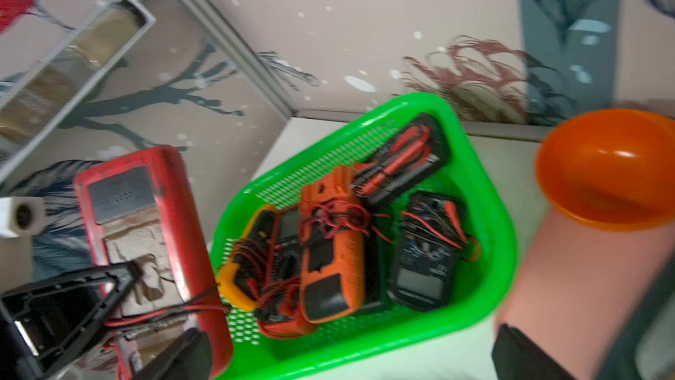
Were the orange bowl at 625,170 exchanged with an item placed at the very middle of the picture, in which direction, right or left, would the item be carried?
right

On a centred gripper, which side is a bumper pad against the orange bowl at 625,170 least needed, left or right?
left

